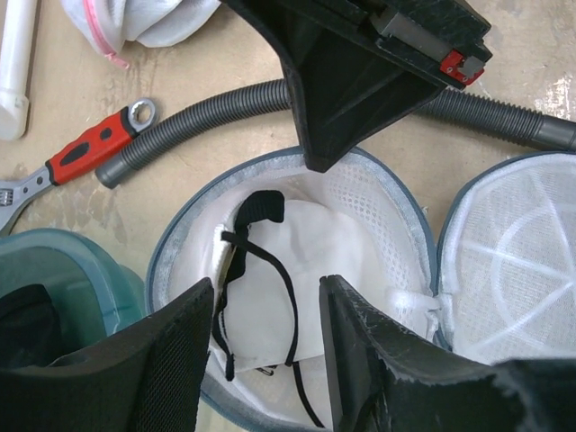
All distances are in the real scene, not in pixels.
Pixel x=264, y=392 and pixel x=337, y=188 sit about 0.14 m from each other.
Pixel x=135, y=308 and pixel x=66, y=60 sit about 0.30 m from each other.
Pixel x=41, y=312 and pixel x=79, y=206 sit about 0.11 m from each other.
